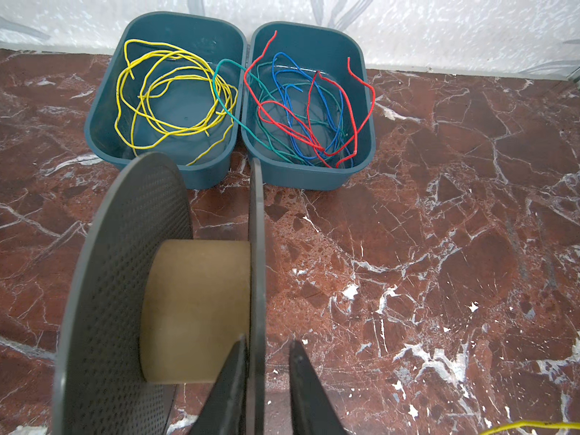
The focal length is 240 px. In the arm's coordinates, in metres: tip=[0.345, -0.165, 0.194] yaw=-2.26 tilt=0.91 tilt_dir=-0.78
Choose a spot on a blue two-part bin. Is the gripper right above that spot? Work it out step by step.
Blue two-part bin: pixel (207, 37)
Going straight down, the gripper lands at: (266, 357)
Gap right in the picture ≈ -0.071 m
Gap up in the picture ≈ 0.393 m
Picture right, in the arm's axes = (cos(yaw), sin(yaw)) = (cos(-2.26), sin(-2.26)) = (-0.636, -0.772)
Picture up, in the arm's axes = (-sin(yaw), cos(yaw)) = (0.772, -0.636)
Move = gap right * picture right + gap up * picture up = -0.071 * (-0.636, -0.772) + 0.393 * (0.772, -0.636) = (0.349, -0.195) m
Goal = tip + move = (0.345, -0.165) + (0.349, -0.195) = (0.694, -0.360) m
Distance to move = sqrt(0.349^2 + (-0.195)^2) = 0.400 m
Lined up (within 0.02 m)? 0.400 >= 0.02, so no
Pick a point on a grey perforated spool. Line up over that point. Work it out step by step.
Grey perforated spool: pixel (106, 401)
Going straight down, the gripper lands at: (266, 357)
Gap right in the picture ≈ -0.062 m
Gap up in the picture ≈ -0.014 m
Picture right, in the arm's axes = (cos(yaw), sin(yaw)) = (cos(-2.26), sin(-2.26)) = (-0.636, -0.772)
Picture up, in the arm's axes = (-sin(yaw), cos(yaw)) = (0.772, -0.636)
Move = gap right * picture right + gap up * picture up = -0.062 * (-0.636, -0.772) + (-0.014) * (0.772, -0.636) = (0.029, 0.057) m
Goal = tip + move = (0.345, -0.165) + (0.029, 0.057) = (0.374, -0.108) m
Distance to move = sqrt(0.029^2 + 0.057^2) = 0.064 m
Lined up to begin with (within 0.02 m)? 0.064 >= 0.02, so no
